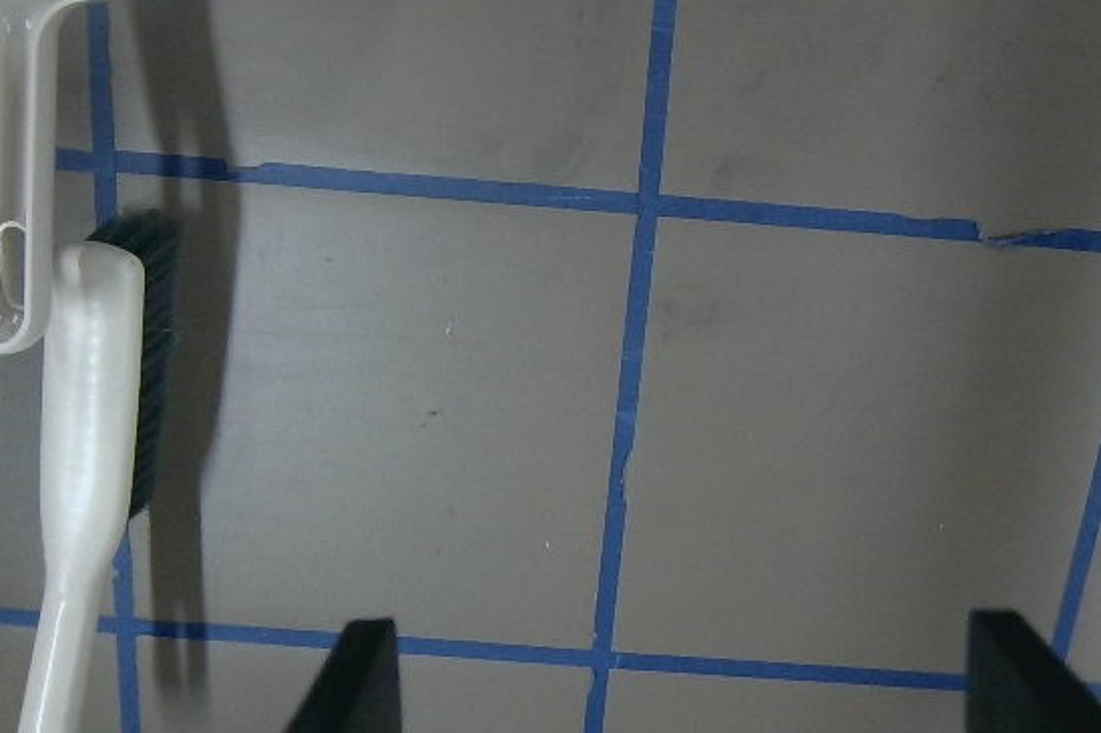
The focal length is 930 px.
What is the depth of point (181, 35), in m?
0.404
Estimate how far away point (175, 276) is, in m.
0.427
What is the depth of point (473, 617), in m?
0.474
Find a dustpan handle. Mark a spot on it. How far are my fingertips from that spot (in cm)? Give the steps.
Where the fingertips would meet: at (680, 638), depth ≈ 16.0 cm
Dustpan handle: at (11, 47), depth ≈ 33.6 cm
Forward = object depth - fingertip depth = 33.6 - 16.0 = 17.6 cm
Right of the fingertips ≈ -22.9 cm
Down from the fingertips ≈ -15.0 cm
Distance = √(forward² + right² + down²) = √(17.6² + (-22.9)² + (-15.0)²) = 32.5 cm
